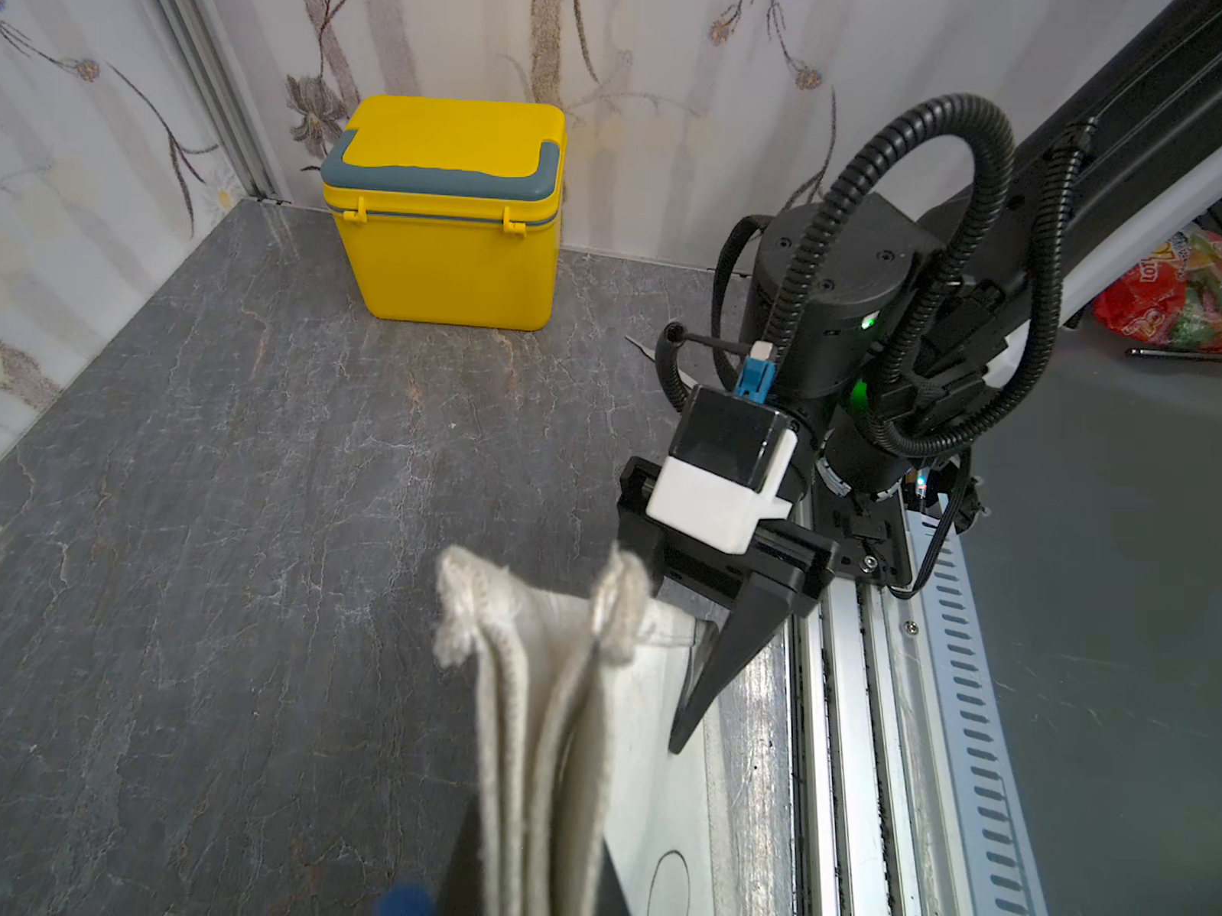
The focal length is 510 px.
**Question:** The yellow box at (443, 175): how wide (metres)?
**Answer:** 0.198

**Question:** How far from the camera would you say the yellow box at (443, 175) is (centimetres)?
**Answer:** 41.6

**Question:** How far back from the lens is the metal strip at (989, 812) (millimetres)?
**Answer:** 326

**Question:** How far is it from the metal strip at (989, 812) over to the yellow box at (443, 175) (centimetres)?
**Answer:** 56.7

